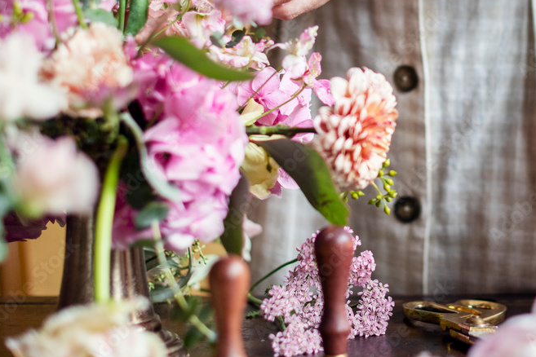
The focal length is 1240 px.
Q: How wide is the lilac sprig at (309, 302), so I know how far to open the claw? Reply in plain English.
A: Roughly 8.8 centimeters.
Q: Length of the pink peony at (196, 152)? Reply in plain English.
A: I'd say 11.5 centimeters.
Q: For the lilac sprig at (309, 302) and the pink peony at (196, 152), whose distance to the camera is larger? Reply in plain English.
A: It would be the lilac sprig.
Q: What's the camera depth reading for the brass scissors at (458, 317)? Reply in plain English.
A: The brass scissors at (458, 317) sits about 104.3 centimeters away.
Q: The pink peony at (196, 152) and the metal vase at (119, 279): distance? Reply in plain English.
A: approx 14.8 centimeters
